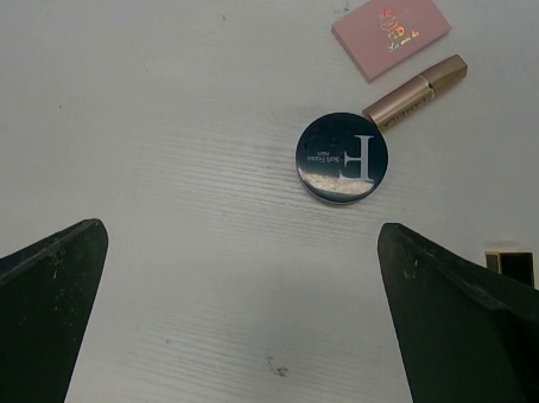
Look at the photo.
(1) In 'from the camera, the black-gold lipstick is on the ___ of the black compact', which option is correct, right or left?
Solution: Right.
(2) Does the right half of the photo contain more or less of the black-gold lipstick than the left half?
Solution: More.
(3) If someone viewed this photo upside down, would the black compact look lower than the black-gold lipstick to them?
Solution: Yes.
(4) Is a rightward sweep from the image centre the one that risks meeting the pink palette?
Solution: Yes.
